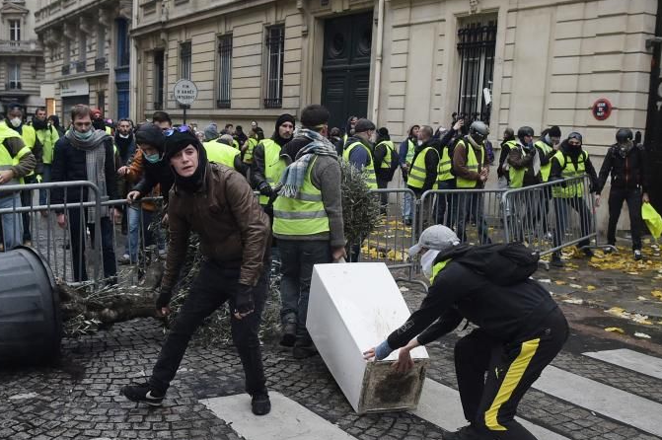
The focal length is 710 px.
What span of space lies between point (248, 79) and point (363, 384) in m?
18.1

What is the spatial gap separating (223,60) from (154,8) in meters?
5.91

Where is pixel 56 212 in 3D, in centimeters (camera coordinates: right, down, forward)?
(-266, -7, 672)

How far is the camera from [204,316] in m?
4.48

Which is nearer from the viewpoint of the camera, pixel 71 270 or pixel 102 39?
pixel 71 270

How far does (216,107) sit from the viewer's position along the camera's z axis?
77.0 feet

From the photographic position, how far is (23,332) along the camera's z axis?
471 centimetres

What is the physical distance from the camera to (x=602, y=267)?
10.0 meters

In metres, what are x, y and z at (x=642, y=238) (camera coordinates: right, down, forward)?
(5.10, 0.30, 12.10)

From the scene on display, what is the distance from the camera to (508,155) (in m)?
10.4

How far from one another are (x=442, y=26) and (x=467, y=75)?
45.6 inches

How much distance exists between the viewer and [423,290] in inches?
322

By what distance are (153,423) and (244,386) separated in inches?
33.8

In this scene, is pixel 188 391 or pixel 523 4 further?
pixel 523 4

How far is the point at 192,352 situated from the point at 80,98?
3361 centimetres

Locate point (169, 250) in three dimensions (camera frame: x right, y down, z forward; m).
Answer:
(-1.05, 0.20, 4.55)

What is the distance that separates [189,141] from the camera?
13.3ft

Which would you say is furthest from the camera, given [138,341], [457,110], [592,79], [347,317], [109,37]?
[109,37]

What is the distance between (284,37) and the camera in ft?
65.4

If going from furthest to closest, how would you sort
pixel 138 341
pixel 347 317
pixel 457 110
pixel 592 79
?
pixel 457 110 > pixel 592 79 > pixel 138 341 > pixel 347 317

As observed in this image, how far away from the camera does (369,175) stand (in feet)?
23.2

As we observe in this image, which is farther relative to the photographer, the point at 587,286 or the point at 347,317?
the point at 587,286

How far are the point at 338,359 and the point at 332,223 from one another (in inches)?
47.8
